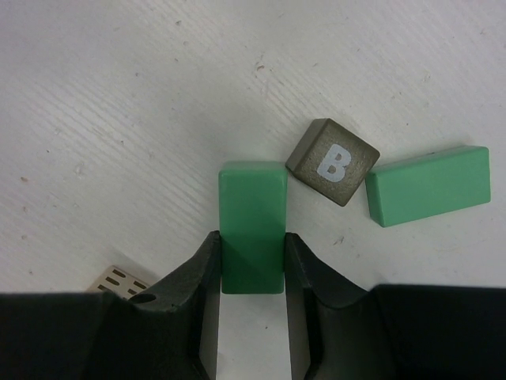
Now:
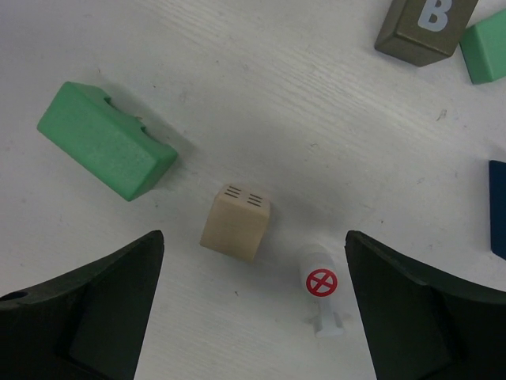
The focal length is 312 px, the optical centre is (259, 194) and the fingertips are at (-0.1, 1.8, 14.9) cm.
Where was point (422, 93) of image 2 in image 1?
[323, 218]
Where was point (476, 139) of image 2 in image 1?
[367, 269]
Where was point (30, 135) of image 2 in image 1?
out of view
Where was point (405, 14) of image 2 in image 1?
[307, 157]
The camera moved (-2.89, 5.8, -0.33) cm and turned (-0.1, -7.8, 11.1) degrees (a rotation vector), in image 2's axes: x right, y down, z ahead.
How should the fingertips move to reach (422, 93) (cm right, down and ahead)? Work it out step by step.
Same point in image 1: (323, 218)
Lens distortion: small
With the camera's turn undone = (323, 218) rotated by (0.1, 7.8, -11.1) degrees = (372, 201)
Shift in y = 201 - 93 = 108 px
Pixels from centre = 201 - 194 = 7 px
Depth = (focal length * move down - pixels from centre * move ahead) / shift = (312 * 5.8 - 7 * (-0.33)) / 108 = (1809.6 - (-2.31)) / 108 = 1811.91 / 108 = 16.8 cm
Right of the camera = (x - centre x) * depth / focal length = (422 - 259) * 16.8 / 312 = 8.8 cm
Down from the camera = (y - centre y) * depth / focal length = (93 - 194) * 16.8 / 312 = -5.4 cm
Offset = (right, down, depth) - fingertips = (8.8, -5.4, 16.8) - (-0.1, 1.8, 14.9) = (8.9, -7.2, 1.9) cm
Between the fingers? no
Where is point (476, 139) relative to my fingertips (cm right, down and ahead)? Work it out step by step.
Same point in image 1: (367, 269)
Lens distortion: small
With the camera's turn undone = (367, 269) rotated by (0.1, 7.8, -11.1) degrees = (430, 245)
Shift in y = 245 - 139 = 106 px
Pixels from centre = 245 - 194 = 51 px
Depth = (focal length * move down - pixels from centre * move ahead) / shift = (312 * 5.8 - 51 * (-0.33)) / 106 = (1809.6 - (-16.83)) / 106 = 1826.43 / 106 = 17.2 cm
Right of the camera: about 12.1 cm
Down from the camera: about -3.1 cm
Offset = (right, down, depth) - fingertips = (12.1, -3.1, 17.2) - (-0.1, 1.8, 14.9) = (12.2, -4.9, 2.3) cm
Between the fingers? no
